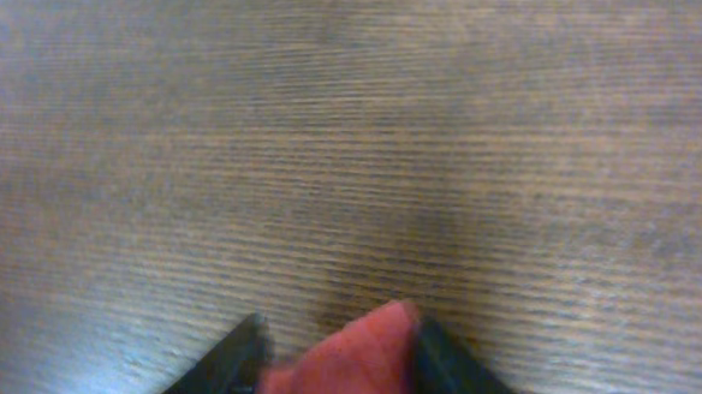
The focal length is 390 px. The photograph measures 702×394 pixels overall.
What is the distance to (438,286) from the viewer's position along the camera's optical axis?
0.102 meters

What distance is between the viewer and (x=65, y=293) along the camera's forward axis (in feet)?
0.414

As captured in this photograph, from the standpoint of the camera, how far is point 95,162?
129 millimetres

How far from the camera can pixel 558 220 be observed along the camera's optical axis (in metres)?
0.097

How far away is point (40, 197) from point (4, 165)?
23 millimetres

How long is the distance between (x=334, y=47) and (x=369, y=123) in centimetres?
2.6

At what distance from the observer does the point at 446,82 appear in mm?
107

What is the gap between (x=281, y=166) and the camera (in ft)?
0.376

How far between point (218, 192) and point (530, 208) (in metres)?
0.088

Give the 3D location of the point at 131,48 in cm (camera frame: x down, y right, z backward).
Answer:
(-5.2, -7.6, -13.1)

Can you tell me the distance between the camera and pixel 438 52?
4.27 inches

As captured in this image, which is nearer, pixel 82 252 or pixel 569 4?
pixel 569 4

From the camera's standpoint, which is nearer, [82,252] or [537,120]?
[537,120]

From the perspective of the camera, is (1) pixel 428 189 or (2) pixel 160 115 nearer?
(1) pixel 428 189

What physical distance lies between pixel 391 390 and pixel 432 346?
0.013 metres

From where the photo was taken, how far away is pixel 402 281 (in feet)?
0.341

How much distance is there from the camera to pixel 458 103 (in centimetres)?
10.6

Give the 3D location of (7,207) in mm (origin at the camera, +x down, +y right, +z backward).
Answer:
(4, -124, -136)

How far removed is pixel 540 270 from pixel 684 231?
0.107 ft

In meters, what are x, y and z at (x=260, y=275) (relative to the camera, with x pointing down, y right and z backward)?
(0.023, -0.026, -0.112)

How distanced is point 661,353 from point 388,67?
96 mm
